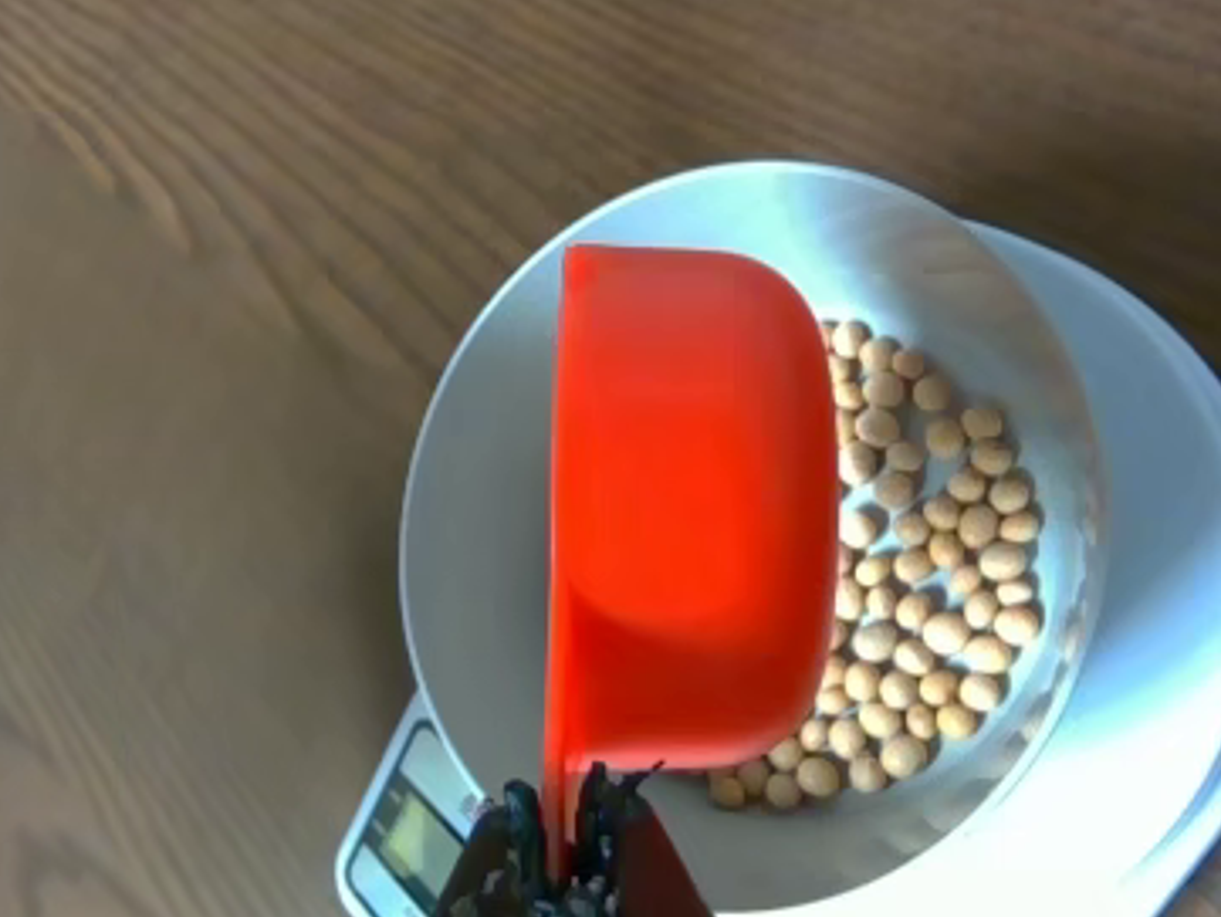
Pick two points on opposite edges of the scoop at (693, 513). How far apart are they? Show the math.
Physical size ≈ 5.0 cm
Edges: (685, 767), (702, 253)
Size in the image = √((702 − 685)² + (767 − 253)²) = 514 px
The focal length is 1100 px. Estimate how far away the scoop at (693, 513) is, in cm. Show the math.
Distance from the camera = focal length × physical size / size in the image = 1100 × 5.0 / 514 = 10.7 cm
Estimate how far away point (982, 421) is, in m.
0.186
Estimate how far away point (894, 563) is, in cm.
19.2
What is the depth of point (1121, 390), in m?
0.182
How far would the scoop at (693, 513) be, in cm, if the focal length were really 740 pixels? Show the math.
Distance from the camera = focal length × physical size / size in the image = 740 × 5.0 / 514 = 7.2 cm
